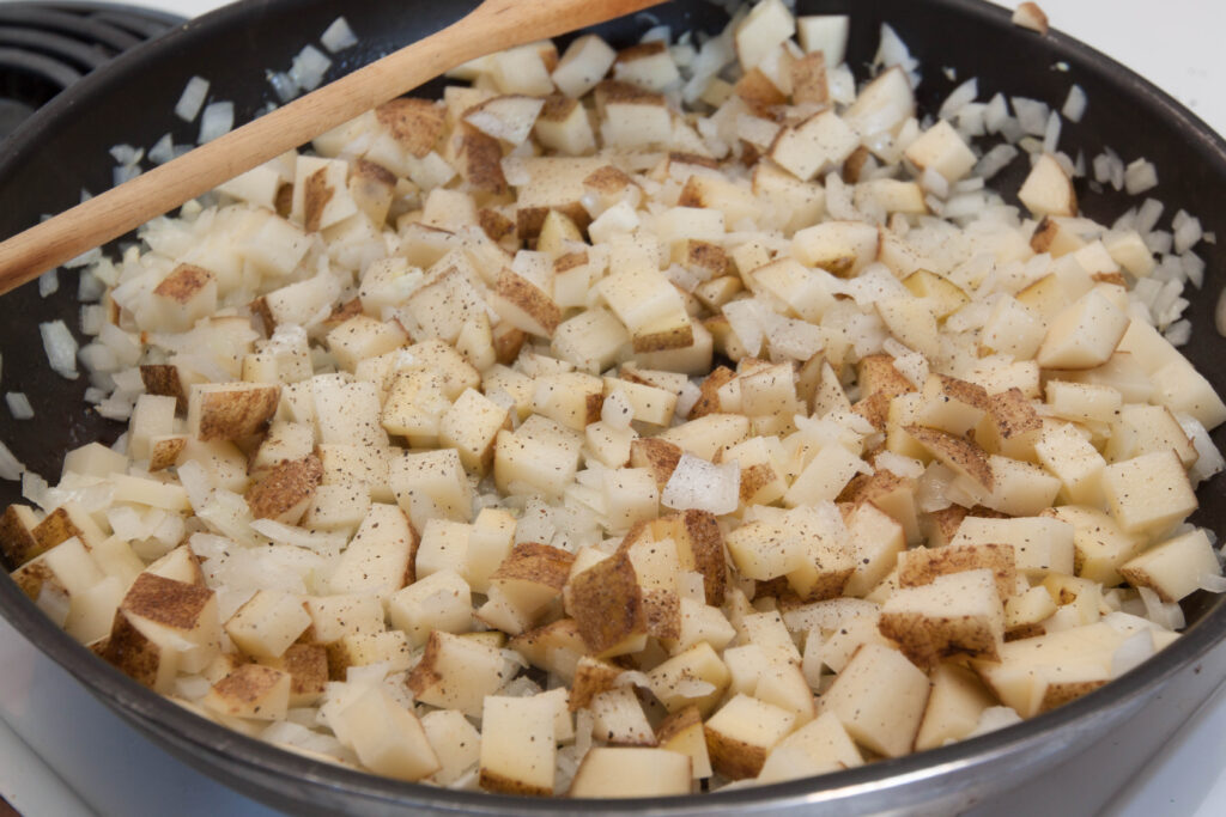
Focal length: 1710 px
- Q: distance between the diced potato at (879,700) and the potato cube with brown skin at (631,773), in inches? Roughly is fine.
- approximately 2 inches
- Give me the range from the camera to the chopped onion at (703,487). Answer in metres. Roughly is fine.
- approximately 0.34 metres
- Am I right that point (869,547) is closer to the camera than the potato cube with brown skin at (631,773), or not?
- no
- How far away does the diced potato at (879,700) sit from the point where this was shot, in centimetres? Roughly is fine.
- approximately 29 centimetres
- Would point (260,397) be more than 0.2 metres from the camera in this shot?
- yes
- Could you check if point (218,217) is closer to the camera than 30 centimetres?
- no
